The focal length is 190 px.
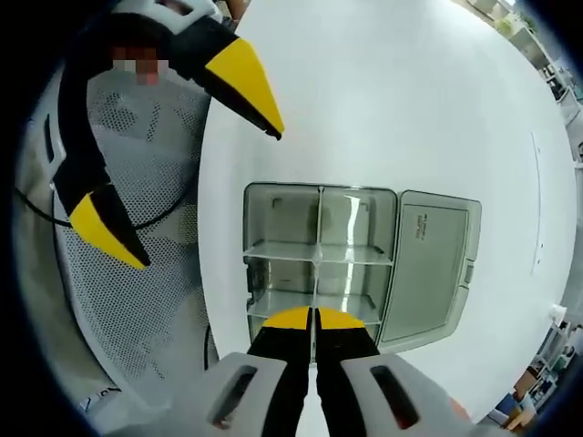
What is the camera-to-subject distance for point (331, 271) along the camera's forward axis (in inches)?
7.30

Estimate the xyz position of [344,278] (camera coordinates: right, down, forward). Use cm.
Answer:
(4.0, 5.7, 18.5)

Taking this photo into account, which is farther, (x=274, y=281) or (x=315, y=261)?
(x=274, y=281)

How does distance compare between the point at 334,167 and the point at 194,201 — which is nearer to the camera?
the point at 334,167

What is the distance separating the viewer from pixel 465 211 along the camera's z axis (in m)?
0.150

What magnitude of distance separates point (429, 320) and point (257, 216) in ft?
0.731

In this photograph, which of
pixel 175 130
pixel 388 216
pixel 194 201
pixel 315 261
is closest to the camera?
pixel 315 261

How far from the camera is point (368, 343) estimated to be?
6.3 centimetres

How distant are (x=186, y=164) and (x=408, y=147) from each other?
10.14 inches

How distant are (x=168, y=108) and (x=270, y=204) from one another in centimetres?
17.7

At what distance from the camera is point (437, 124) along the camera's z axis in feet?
0.539

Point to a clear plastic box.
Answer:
[283, 274]

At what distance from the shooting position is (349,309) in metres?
0.161

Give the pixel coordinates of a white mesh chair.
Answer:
[137, 300]

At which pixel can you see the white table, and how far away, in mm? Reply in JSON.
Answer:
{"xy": [383, 101], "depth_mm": 169}

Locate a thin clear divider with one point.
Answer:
[318,232]

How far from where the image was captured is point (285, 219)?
0.185m

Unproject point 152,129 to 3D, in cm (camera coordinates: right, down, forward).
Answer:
(-17.5, -10.5, 14.9)

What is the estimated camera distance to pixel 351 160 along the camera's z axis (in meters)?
0.177

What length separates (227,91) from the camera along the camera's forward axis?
5.7 cm

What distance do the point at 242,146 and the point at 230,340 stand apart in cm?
24.1
